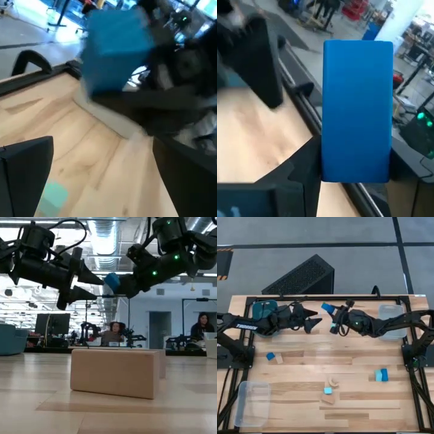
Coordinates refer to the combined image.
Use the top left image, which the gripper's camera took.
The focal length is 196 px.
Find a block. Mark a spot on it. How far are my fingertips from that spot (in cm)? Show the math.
Where the fingertips would meet: pixel (103, 144), depth ~ 11.0 cm
Block: pixel (118, 49), depth ~ 10.1 cm
Ahead = object depth - fingertip depth = 10.1 - 11.0 = -0.9 cm
Right of the fingertips ~ 0.7 cm
Down from the fingertips ~ -5.1 cm
Distance = sqrt(ahead**2 + right**2 + down**2) = sqrt((-0.9)**2 + 0.7**2 + (-5.1)**2) = 5.2 cm
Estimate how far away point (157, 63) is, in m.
0.184
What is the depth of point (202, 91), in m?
0.167
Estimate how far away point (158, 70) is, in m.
0.187
